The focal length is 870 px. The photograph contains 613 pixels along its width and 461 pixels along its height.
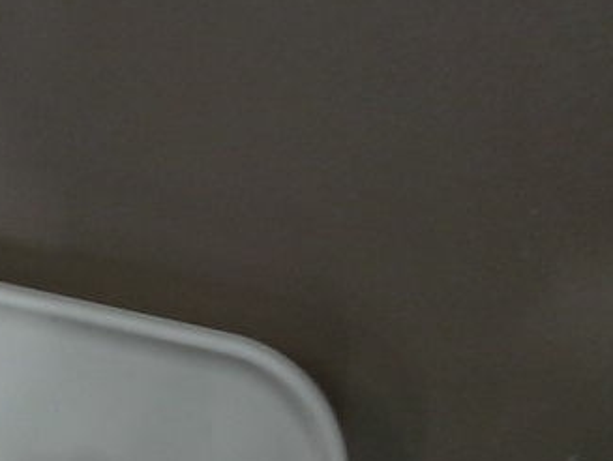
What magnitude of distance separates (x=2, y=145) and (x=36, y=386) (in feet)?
0.215

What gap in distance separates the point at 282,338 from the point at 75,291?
0.182 ft

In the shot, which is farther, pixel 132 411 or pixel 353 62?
pixel 132 411

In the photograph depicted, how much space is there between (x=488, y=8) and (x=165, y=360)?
11.5 cm

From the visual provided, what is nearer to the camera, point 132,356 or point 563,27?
point 563,27

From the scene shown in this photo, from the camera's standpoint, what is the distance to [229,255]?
214mm

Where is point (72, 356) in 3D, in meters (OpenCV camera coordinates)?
(-0.062, 0.033, 0.226)

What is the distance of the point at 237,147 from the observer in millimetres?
208

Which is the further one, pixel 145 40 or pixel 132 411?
pixel 132 411

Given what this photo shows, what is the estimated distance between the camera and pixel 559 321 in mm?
206

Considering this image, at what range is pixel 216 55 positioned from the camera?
203 millimetres

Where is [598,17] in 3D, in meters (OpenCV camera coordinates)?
(0.062, -0.045, 0.189)

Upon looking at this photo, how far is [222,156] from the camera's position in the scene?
209 millimetres

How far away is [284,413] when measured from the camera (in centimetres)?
21.9

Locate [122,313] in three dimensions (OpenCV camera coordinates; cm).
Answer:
(-4.6, 2.1, 21.3)

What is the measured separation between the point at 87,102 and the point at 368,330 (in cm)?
8.9

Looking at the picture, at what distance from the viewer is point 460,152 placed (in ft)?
0.656

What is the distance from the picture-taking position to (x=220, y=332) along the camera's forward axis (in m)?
0.214

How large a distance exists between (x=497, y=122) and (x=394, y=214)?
0.031 metres

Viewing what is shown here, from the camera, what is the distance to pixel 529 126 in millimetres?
196

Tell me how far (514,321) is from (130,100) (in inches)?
4.17
